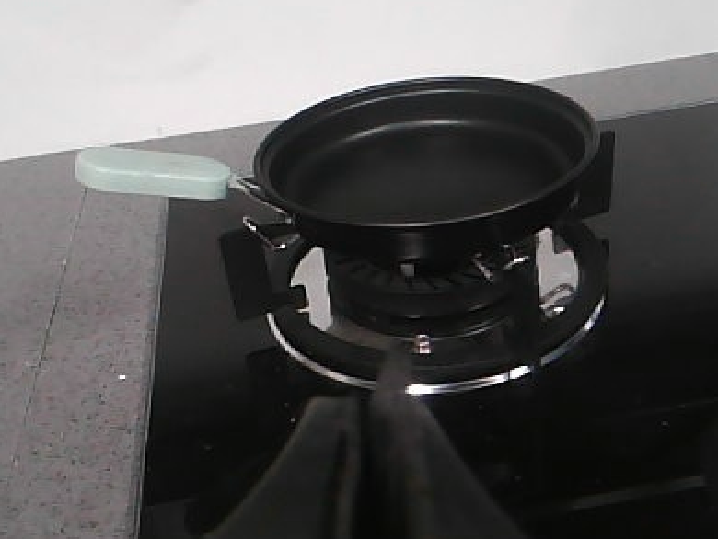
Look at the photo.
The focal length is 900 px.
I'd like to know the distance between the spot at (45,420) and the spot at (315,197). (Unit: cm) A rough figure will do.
approx 17 centimetres
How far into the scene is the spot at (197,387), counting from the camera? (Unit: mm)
It's about 436 millimetres away.
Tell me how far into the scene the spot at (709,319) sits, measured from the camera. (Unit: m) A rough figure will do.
The camera is 0.44 metres from the spot at (709,319).
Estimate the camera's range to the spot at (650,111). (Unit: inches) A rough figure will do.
About 25 inches from the camera.
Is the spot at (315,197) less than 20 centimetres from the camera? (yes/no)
no
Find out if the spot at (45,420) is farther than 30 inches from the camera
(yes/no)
no
